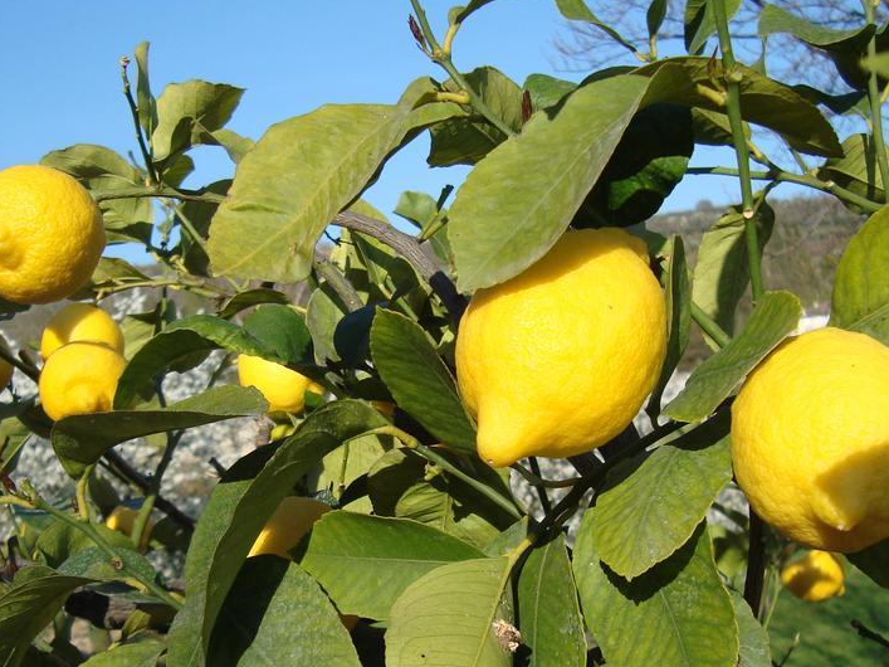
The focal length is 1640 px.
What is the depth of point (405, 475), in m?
0.711
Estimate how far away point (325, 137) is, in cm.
55.5
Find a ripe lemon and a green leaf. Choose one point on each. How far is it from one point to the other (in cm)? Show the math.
Ripe lemon: at (562, 349), depth ≈ 53.8 cm
Green leaf: at (245, 524), depth ≈ 57.4 cm
Difference across the image ≈ 12.3 cm
Depth difference = 57.4 - 53.8 = 3.6 cm
Straight-line distance = sqrt(difference across the image^2 + depth difference^2) = sqrt(12.3^2 + 3.6^2) = 12.8 cm
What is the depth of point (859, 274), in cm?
54.8
